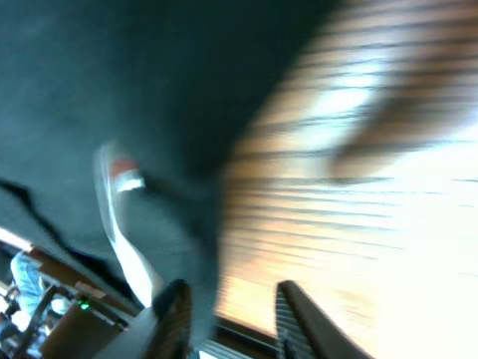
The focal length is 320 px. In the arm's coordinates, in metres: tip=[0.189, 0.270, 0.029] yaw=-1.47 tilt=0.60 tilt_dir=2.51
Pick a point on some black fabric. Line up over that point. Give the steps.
Black fabric: pixel (52, 76)
Spot straight below the gripper: (278, 198)
Gap right in the image ~ -0.080 m
Gap up in the image ~ 0.035 m
Image right, in the arm's axes = (cos(yaw), sin(yaw)) = (cos(-1.47), sin(-1.47)) = (0.101, -0.995)
Image up, in the arm's axes = (-sin(yaw), cos(yaw)) = (0.995, 0.101)
Move = gap right * image right + gap up * image up = -0.080 * (0.101, -0.995) + 0.035 * (0.995, 0.101) = (0.027, 0.083) m
New position = tip + move = (0.189, 0.270) + (0.027, 0.083) = (0.216, 0.353) m
Length of the move = sqrt(0.027**2 + 0.083**2) = 0.087 m
Lined up already (within 0.02 m)? 0.087 >= 0.02, so no
